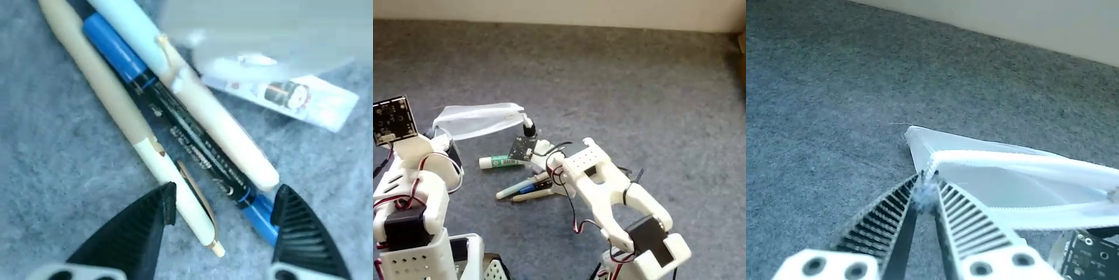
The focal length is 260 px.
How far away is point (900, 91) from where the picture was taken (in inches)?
14.50

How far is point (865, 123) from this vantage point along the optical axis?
0.34 metres

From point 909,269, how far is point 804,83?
0.912 feet

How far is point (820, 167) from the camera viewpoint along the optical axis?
30.4 cm

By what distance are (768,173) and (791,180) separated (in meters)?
0.03

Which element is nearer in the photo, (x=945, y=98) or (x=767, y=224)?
(x=767, y=224)

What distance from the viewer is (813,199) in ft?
0.94

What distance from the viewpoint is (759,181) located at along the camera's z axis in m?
0.29

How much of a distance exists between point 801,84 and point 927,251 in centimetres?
27.5

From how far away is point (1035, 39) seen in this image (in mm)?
433

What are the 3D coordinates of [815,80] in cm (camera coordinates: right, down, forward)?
(-16.2, -8.1, 36.9)

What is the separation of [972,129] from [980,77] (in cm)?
9.6

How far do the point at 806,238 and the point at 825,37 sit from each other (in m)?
0.30

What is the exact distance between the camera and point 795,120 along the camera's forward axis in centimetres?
33.5

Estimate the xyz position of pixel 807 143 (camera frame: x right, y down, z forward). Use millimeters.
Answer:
(-150, 6, 319)

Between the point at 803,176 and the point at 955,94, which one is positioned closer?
the point at 803,176

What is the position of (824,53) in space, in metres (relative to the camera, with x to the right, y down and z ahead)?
(-0.162, -0.127, 0.396)

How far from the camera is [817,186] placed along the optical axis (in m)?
0.29

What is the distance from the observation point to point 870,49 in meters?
0.41

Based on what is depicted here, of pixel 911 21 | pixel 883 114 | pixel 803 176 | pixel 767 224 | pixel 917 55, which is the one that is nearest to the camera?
pixel 767 224

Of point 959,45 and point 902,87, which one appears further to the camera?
point 959,45

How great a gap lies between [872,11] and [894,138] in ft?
0.85

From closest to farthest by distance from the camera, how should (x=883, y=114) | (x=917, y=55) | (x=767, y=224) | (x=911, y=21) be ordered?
(x=767, y=224), (x=883, y=114), (x=917, y=55), (x=911, y=21)
